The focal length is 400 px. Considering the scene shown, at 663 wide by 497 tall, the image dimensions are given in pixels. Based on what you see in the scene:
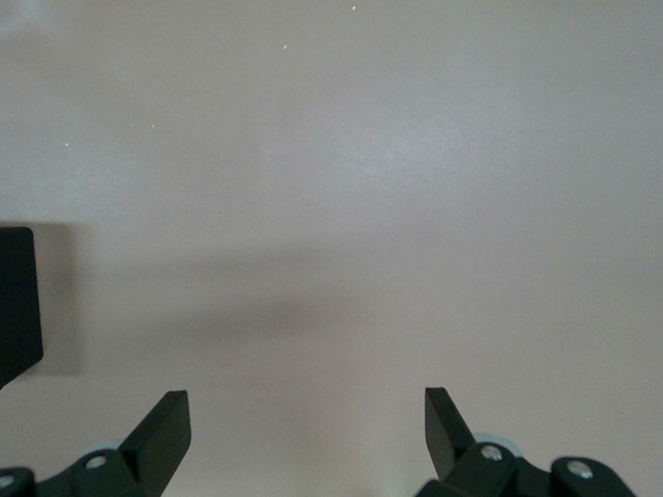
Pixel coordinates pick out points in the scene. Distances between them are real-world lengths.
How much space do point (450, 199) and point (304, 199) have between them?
0.726ft

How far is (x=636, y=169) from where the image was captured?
59.1 centimetres

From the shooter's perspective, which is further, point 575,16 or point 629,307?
point 629,307

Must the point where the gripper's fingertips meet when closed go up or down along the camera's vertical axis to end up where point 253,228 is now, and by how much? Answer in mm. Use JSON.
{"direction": "up", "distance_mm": 94}

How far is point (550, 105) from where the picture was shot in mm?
582

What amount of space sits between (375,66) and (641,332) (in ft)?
1.921

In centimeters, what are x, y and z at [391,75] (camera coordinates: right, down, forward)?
(8.3, -25.5, 58.2)

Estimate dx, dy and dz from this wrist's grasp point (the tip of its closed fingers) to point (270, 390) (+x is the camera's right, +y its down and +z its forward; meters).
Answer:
(-0.094, 0.173, 0.497)

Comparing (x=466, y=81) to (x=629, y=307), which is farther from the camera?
(x=629, y=307)

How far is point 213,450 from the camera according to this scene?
68.1cm

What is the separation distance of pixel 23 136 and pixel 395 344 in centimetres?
66.2

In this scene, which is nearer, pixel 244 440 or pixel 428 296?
pixel 428 296

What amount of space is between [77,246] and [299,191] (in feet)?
1.207

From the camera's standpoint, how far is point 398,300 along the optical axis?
24.89 inches

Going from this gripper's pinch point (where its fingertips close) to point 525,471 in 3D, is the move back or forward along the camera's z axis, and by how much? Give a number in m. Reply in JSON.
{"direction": "back", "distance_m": 0.062}

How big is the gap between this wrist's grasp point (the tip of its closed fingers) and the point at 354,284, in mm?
468

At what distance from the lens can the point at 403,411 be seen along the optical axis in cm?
66.0

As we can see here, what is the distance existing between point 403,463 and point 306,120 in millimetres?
582

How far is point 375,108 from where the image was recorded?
589mm

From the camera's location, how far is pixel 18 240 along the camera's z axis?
1.945ft

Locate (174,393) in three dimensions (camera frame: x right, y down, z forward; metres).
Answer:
(-0.066, 0.059, 0.164)

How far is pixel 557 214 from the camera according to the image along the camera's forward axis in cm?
60.5

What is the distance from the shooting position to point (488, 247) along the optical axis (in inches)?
24.24

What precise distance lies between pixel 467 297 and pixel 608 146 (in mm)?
304

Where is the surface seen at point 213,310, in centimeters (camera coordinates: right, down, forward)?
(-19.3, 9.6, 64.3)
